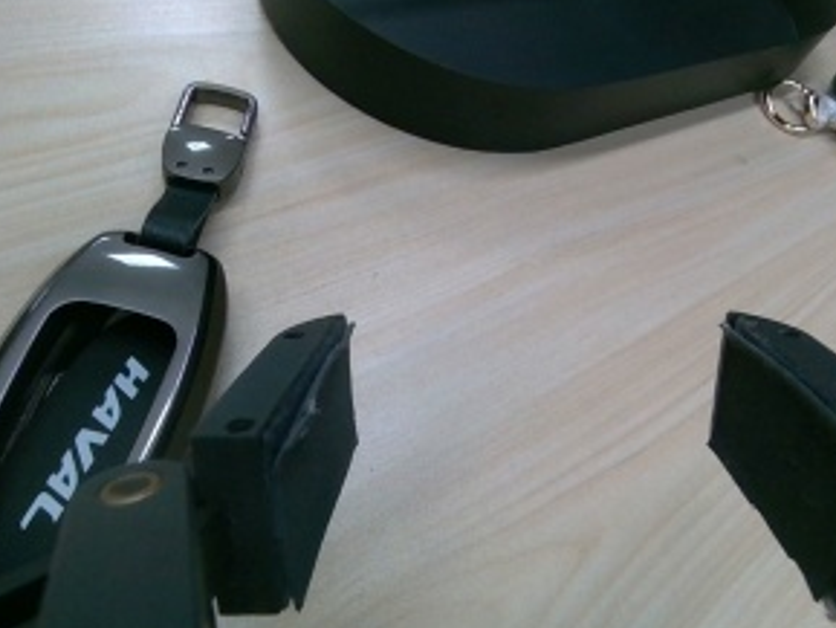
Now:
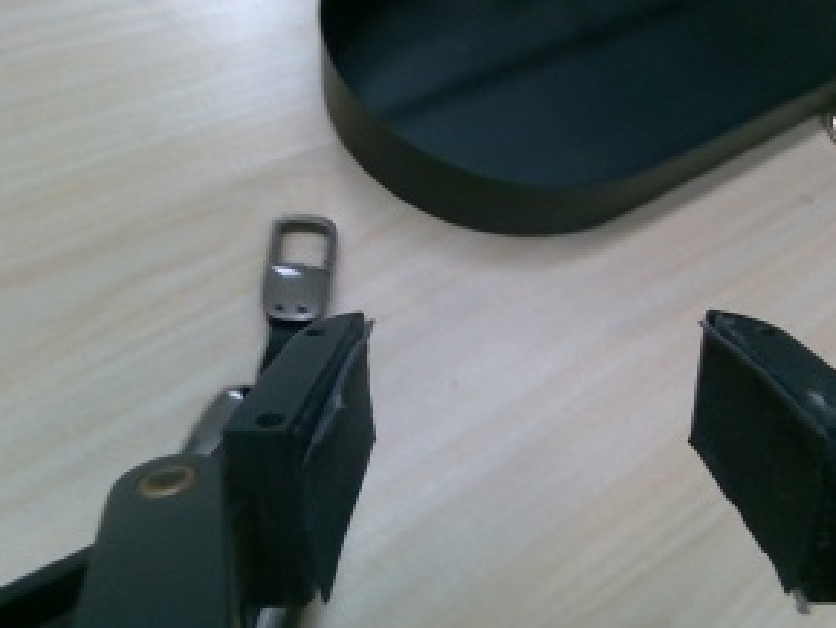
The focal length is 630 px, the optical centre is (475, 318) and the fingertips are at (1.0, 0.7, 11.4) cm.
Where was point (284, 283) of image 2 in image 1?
[191, 150]
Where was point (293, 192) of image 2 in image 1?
[211, 68]
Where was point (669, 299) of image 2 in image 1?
[608, 227]
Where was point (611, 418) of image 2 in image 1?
[545, 329]
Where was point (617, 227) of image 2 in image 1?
[560, 154]
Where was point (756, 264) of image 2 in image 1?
[694, 209]
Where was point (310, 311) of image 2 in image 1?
[217, 173]
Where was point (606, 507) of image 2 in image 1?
[535, 417]
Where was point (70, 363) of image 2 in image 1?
out of view
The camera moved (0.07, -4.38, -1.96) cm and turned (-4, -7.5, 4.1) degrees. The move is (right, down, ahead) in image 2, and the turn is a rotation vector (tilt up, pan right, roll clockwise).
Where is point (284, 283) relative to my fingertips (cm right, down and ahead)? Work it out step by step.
In image 1: (191, 150)
Lens distortion: small
Corrected for the turn = (191, 150) rotated by (4, 7.5, -4.1) degrees = (268, 129)
Parallax in y = 129 - 283 = -154 px
Pixels from centre = 129 - 318 = -189 px
Depth = (focal length * move down - pixels from centre * move ahead) / parallax = (630 * (-4.38) - (-189) * (-1.96)) / (-154) = (-2759.4 - 370.44) / (-154) = -3129.84 / (-154) = 20.3 cm
Right of the camera = (x - centre x) * depth / focal length = (284 - 475) * 20.3 / 630 = -6.2 cm
Down from the camera = (y - centre y) * depth / focal length = (283 - 318) * 20.3 / 630 = -1.1 cm
Offset = (right, down, depth) - fingertips = (-6.2, -1.1, 20.3) - (1.0, 0.7, 11.4) = (-7.2, -1.8, 8.9) cm
Between the fingers? no
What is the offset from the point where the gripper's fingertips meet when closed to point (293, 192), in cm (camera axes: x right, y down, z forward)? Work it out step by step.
In image 1: (211, 68)
Lens distortion: small
Corrected for the turn = (211, 68) rotated by (4, 7.5, -4.1) degrees = (279, 45)
Parallax in y = 45 - 192 = -147 px
Pixels from centre = 45 - 318 = -273 px
Depth = (focal length * move down - pixels from centre * move ahead) / parallax = (630 * (-4.38) - (-273) * (-1.96)) / (-147) = (-2759.4 - 535.08) / (-147) = -3294.48 / (-147) = 22.4 cm
Right of the camera = (x - centre x) * depth / focal length = (293 - 475) * 22.4 / 630 = -6.5 cm
Down from the camera = (y - centre y) * depth / focal length = (192 - 318) * 22.4 / 630 = -4.5 cm
Offset = (right, down, depth) - fingertips = (-6.5, -4.5, 22.4) - (1.0, 0.7, 11.4) = (-7.5, -5.2, 11.0) cm
Between the fingers? no
